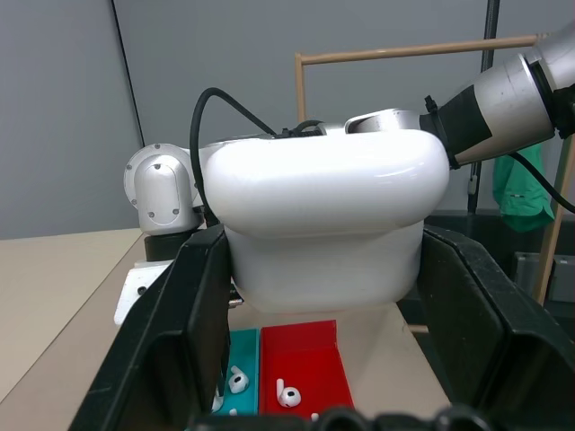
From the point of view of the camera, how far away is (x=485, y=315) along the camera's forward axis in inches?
2.46

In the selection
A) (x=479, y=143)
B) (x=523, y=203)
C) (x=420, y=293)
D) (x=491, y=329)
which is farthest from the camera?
(x=523, y=203)

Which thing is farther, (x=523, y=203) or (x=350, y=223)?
(x=523, y=203)

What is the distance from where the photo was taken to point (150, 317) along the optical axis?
6.3 centimetres

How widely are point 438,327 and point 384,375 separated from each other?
25.2 centimetres

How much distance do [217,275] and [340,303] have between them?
0.103 ft

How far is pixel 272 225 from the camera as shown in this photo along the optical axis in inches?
2.91

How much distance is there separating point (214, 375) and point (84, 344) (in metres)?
0.37

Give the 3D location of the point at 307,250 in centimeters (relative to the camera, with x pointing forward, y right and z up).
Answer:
(8.6, 0.5, -0.8)

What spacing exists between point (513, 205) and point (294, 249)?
974 mm

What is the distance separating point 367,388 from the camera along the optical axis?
289mm

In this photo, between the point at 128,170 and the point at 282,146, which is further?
the point at 128,170

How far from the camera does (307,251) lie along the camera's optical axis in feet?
0.28

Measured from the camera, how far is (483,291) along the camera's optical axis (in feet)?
0.21

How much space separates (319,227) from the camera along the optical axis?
0.07m

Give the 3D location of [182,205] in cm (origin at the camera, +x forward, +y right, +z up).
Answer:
(27.6, -8.2, 0.9)

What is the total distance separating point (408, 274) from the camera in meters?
0.09

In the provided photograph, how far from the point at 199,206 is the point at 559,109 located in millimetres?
262

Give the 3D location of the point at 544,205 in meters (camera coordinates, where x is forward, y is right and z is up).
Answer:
(0.853, 0.622, 0.030)

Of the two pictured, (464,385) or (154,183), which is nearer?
(464,385)

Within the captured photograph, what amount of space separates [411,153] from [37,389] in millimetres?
392

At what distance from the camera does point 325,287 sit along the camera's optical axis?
89 millimetres

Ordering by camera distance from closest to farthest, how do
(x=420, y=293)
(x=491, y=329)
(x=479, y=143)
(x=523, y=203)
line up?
(x=491, y=329) < (x=420, y=293) < (x=479, y=143) < (x=523, y=203)
